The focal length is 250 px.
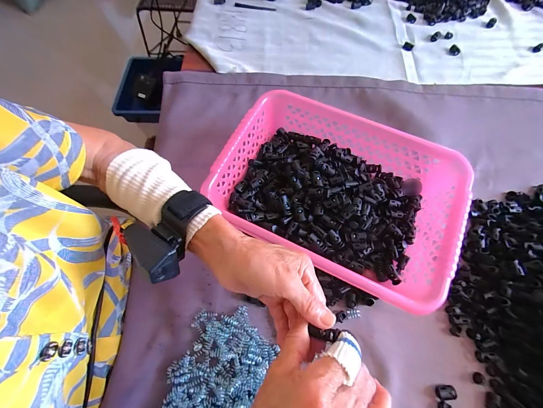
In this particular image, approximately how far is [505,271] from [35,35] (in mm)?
2242

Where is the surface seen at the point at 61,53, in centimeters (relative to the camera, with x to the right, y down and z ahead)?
(-126.5, -90.6, 152.4)

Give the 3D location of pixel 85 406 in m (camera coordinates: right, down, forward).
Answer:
(-0.200, 0.218, 0.272)

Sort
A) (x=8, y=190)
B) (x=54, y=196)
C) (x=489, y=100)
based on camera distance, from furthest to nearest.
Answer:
(x=489, y=100) > (x=54, y=196) > (x=8, y=190)

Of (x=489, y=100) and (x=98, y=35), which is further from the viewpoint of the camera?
(x=98, y=35)

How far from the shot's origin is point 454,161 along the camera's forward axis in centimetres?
32.9

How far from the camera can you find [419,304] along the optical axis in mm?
268

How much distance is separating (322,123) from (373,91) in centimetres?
16.0

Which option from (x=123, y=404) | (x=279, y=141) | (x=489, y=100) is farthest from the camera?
(x=489, y=100)

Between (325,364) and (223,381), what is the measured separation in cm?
18.1

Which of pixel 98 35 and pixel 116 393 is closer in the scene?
pixel 116 393

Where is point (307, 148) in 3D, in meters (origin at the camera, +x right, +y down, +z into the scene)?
(0.058, -0.088, 0.404)

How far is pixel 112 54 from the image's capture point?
1.599 metres

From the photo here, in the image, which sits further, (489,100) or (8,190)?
(489,100)

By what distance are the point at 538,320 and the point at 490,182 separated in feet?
0.684

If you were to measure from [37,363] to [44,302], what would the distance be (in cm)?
4.6

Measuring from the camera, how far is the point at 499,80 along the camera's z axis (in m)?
0.478

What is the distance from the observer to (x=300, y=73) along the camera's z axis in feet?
1.621

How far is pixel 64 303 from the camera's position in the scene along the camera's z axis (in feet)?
0.768

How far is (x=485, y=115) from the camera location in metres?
0.441

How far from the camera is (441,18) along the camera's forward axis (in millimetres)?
545

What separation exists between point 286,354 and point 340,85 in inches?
17.70

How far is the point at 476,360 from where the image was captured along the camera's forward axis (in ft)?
1.025
